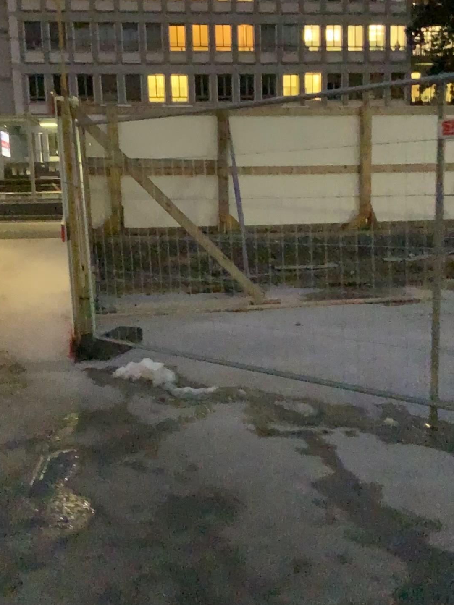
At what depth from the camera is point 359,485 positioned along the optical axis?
3.17 metres

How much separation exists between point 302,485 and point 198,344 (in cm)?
194

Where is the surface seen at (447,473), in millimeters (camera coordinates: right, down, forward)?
(1077, 836, 3269)

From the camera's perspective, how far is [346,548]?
2.66 m

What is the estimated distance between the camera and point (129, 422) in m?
4.08

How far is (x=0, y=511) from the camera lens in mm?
3078

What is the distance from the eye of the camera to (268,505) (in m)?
3.03

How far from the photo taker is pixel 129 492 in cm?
320

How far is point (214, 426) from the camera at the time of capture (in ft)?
13.0

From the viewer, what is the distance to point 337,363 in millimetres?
4700

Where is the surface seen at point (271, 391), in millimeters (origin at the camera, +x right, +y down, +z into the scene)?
(296, 598, 4484)

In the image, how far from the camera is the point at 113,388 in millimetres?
4710

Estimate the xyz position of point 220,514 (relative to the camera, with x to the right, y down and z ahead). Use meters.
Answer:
(-0.03, 0.93, 2.96)
